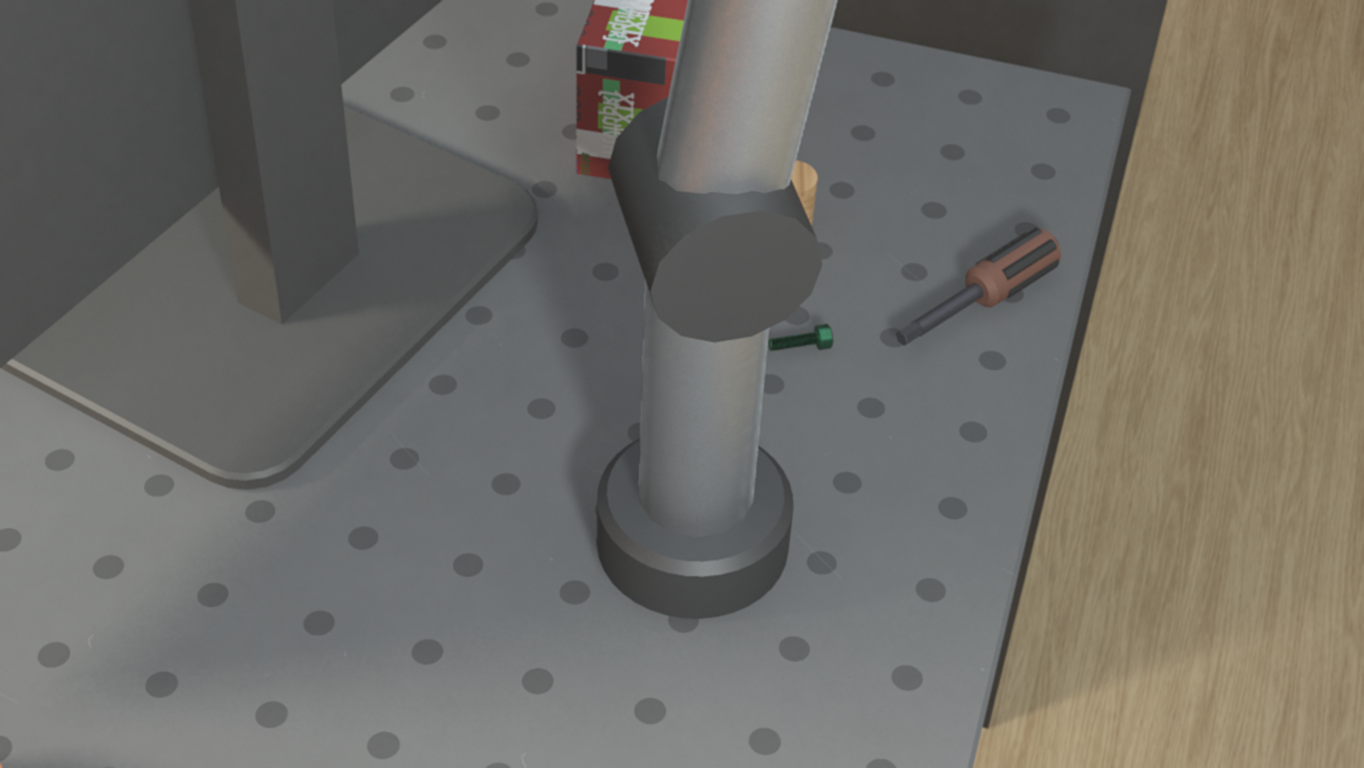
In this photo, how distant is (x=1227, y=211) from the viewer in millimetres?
2435

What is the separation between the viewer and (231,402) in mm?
896

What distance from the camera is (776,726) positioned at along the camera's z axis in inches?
31.64

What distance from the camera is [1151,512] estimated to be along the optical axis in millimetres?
2115

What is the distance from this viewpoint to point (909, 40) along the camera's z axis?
1418 mm

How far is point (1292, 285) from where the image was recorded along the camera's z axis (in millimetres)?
2353

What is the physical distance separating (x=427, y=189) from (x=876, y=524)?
0.278 meters

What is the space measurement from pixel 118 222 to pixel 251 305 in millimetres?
103

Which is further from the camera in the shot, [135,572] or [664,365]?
[135,572]

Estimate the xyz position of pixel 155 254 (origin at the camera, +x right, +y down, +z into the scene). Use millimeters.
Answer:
(-239, -59, 957)

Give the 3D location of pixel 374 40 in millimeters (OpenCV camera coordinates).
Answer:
(-139, -155, 949)

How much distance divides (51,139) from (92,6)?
52 millimetres

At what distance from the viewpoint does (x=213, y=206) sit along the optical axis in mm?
981

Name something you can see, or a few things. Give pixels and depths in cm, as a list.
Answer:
- bolt [805, 339]: 93.8 cm

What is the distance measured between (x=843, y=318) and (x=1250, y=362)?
141.5 cm

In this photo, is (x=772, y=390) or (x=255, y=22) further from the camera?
(x=772, y=390)

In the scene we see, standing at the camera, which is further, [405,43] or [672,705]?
[405,43]

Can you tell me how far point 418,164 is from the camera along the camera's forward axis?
3.302 ft
